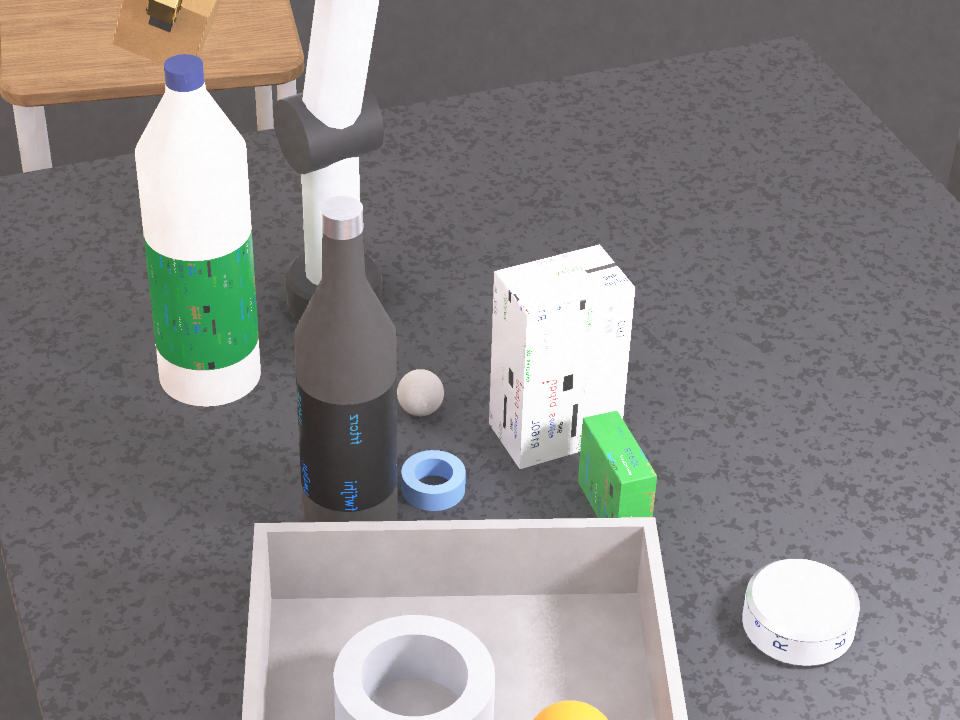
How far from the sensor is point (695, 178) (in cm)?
193.9

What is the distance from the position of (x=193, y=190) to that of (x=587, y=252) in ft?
1.044

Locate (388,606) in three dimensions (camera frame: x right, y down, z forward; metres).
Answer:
(-0.070, 0.188, 1.477)

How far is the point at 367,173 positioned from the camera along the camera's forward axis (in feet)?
6.340

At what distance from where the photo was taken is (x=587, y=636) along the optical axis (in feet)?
4.783

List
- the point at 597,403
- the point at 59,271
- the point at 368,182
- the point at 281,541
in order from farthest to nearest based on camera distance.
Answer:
the point at 368,182 > the point at 59,271 > the point at 597,403 > the point at 281,541

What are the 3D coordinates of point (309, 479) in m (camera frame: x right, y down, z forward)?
(-0.132, 0.093, 1.499)

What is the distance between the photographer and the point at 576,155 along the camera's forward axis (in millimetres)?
1966

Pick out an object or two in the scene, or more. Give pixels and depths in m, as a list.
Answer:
- box (557, 351): 1.537 m

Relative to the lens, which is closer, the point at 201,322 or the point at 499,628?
the point at 499,628

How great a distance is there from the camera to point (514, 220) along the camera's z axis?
6.154 feet

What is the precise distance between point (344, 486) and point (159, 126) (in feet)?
1.034

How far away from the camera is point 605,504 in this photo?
60.43 inches

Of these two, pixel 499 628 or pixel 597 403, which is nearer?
pixel 499 628

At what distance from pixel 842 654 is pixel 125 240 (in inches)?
31.29

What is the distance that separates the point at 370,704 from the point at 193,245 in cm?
41.8

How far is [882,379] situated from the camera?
1703mm

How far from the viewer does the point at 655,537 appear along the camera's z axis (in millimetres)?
1439
